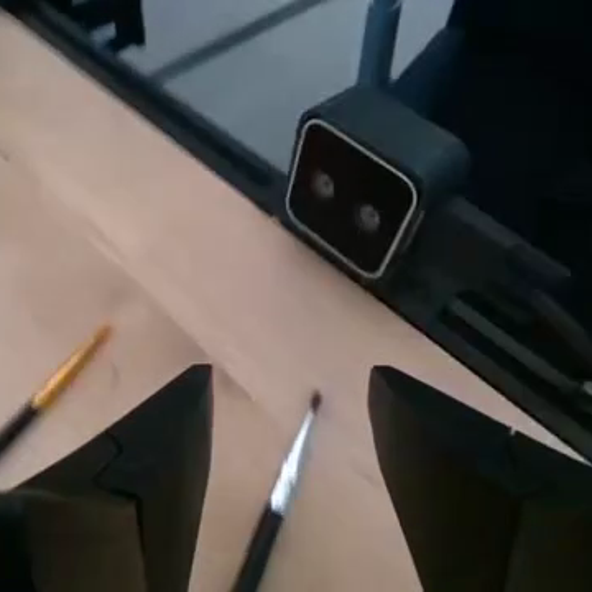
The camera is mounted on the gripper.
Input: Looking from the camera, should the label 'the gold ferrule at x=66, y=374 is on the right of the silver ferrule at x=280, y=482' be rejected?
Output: yes
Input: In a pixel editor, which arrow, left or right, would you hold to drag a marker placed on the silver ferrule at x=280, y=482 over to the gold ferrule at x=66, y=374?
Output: left
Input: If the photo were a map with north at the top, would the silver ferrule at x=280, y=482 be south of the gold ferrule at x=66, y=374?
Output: yes
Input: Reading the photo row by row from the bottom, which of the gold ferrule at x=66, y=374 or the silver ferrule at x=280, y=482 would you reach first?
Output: the silver ferrule
